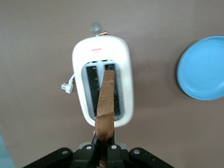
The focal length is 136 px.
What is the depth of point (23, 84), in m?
0.50
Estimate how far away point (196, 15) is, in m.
0.40
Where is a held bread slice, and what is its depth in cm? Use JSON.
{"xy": [105, 103], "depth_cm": 16.5}
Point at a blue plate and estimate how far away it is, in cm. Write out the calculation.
Location: (202, 68)
Edge pixels: (200, 40), (200, 99)
Span in pixels = 99 - 40 = 59 px
Actual span ~ 19.2 cm
Distance = focal length * actual span / span in pixels = 136 * 19.2 / 59 = 44.3 cm
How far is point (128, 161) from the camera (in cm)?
10.7
